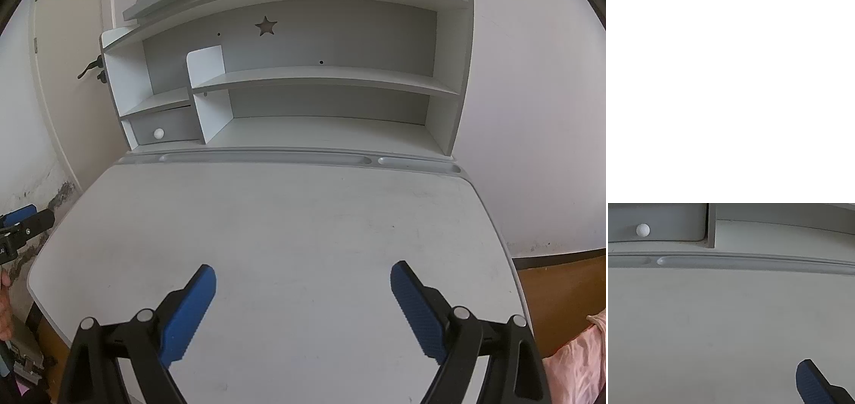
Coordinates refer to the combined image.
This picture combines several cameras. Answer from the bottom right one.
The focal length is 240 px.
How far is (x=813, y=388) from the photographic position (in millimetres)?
95

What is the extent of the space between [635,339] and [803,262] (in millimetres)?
330

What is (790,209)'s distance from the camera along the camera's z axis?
1.778 feet

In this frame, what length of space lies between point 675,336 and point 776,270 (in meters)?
0.218

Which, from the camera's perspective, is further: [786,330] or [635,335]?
[786,330]

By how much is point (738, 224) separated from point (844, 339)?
1.180 ft

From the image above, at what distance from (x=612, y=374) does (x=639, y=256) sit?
0.240 meters

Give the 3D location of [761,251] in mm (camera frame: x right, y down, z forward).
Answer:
(58, -98, 443)

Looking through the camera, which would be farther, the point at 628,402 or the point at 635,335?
the point at 635,335

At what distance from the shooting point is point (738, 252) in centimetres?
43.2

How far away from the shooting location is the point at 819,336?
298mm

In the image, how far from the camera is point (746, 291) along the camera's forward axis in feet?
1.149

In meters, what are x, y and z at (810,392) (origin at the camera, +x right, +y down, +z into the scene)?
(0.037, 0.040, 0.097)

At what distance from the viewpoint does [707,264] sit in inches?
15.49

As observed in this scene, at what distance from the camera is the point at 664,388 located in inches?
8.61

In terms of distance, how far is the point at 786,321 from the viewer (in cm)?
31.3

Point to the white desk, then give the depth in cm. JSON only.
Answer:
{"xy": [717, 316], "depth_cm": 30.5}
